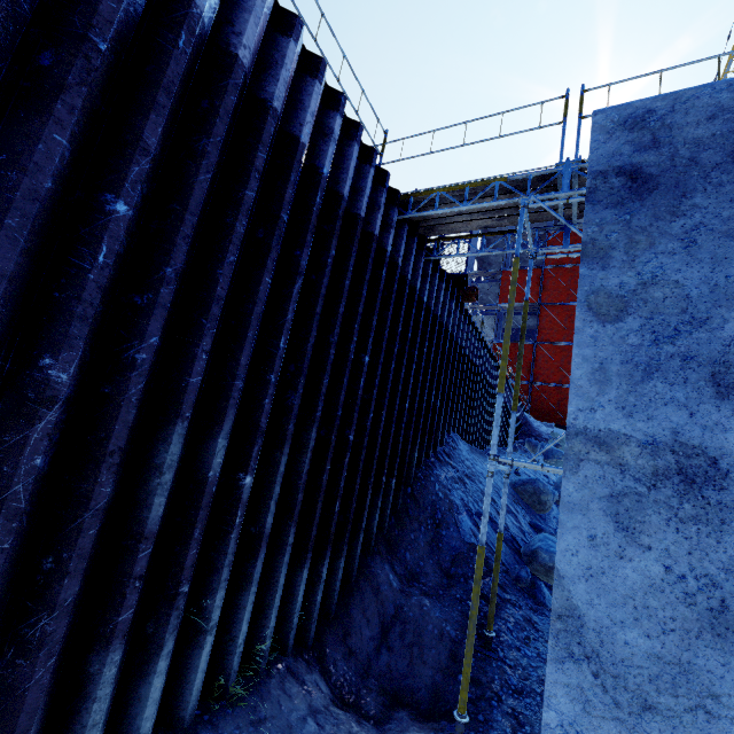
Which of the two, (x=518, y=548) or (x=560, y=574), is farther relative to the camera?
(x=518, y=548)

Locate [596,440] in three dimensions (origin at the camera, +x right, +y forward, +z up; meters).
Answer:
(0.71, 1.14, -0.23)

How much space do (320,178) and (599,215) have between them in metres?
4.24

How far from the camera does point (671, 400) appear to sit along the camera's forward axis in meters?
1.08

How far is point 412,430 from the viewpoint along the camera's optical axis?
812 cm

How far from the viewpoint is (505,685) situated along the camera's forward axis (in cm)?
505

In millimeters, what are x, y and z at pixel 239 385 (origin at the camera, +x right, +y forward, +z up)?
(-1348, 3869, -200)

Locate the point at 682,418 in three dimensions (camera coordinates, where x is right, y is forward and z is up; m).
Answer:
(0.91, 1.06, -0.15)

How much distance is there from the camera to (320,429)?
17.7 ft

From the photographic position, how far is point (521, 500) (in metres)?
11.2

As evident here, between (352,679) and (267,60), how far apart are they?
793 cm

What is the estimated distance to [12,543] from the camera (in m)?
2.38

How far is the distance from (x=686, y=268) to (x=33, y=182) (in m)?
3.45

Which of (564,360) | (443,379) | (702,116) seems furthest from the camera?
(564,360)

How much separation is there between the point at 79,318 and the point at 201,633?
129 inches

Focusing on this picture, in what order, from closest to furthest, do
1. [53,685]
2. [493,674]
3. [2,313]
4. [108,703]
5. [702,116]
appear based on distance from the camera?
1. [702,116]
2. [2,313]
3. [53,685]
4. [108,703]
5. [493,674]

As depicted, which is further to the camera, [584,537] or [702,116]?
[702,116]

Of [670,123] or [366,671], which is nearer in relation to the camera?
[670,123]

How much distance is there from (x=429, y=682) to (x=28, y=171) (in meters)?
7.04

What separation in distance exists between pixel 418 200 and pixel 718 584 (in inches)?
278

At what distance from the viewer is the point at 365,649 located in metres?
5.55

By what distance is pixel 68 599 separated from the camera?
105 inches

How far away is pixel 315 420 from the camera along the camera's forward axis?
199 inches
